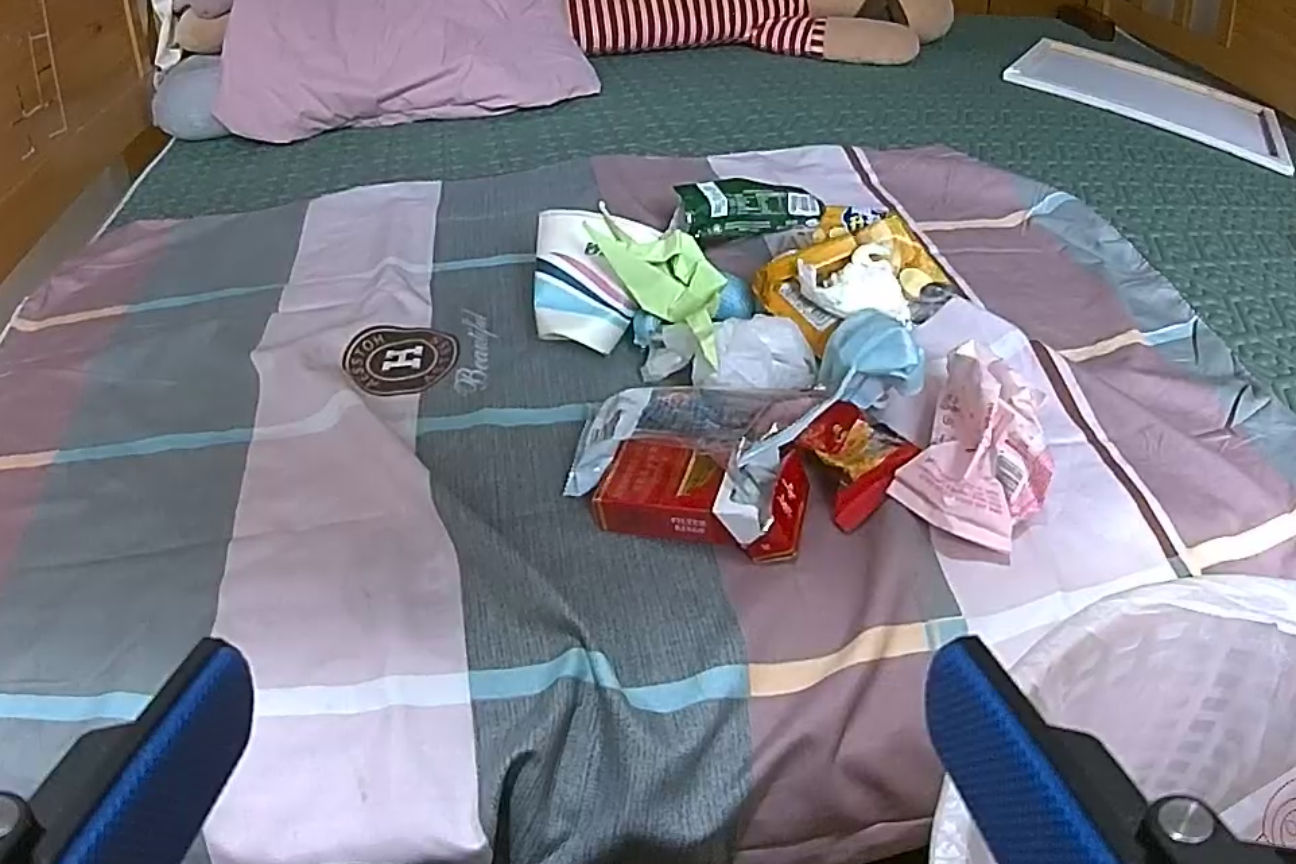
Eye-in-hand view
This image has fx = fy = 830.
Give me the signed offset of the blue face mask from the camera along each of the axes x forward, y left, z up, in centimetres. (43.2, -15.4, 3.0)
The camera defines the axes x forward, y left, z up. What's the position of the striped plush toy relative to it in centimetres? (116.7, -26.4, 64.4)
Express the location of the crumpled pink wrapper relative to the camera as a 3D vector in centimetres, with the axes being x forward, y left, z up. (40.4, -20.7, -2.1)
Please provide the camera-relative position of the striped paper cup as an (x, y, z) triple in centimetres, using the convention x forward, y left, z up. (53.1, 0.9, 8.3)
Taking the camera as the origin, where is the green snack packet? Express it as x, y, z in centimetres along x forward, y left, z up. (63.6, -12.8, 16.1)
